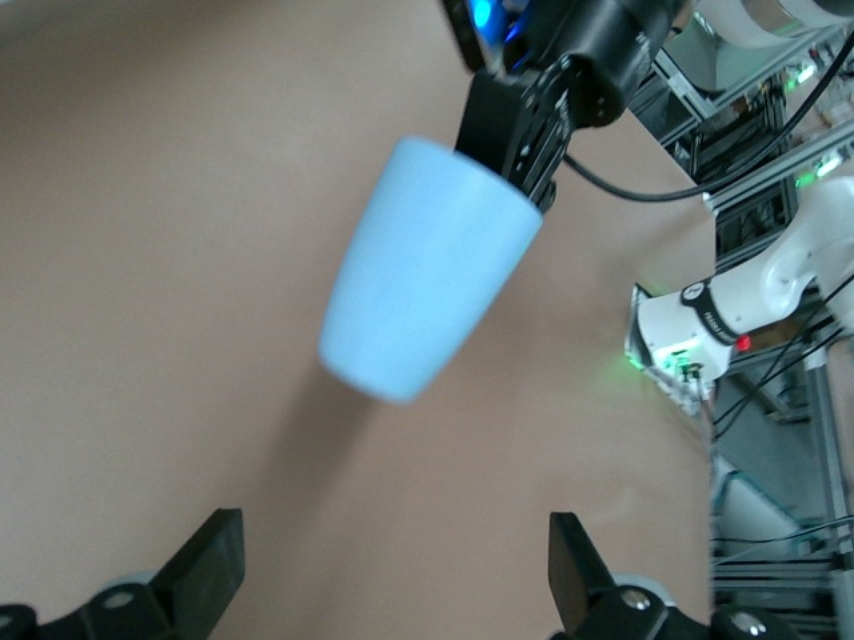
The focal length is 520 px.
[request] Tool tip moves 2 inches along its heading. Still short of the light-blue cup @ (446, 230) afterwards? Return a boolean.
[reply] true
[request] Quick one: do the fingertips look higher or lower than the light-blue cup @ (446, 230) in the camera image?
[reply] lower
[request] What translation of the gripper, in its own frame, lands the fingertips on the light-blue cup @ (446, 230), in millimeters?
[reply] right 18 millimeters / up 102 millimeters / forward 111 millimeters
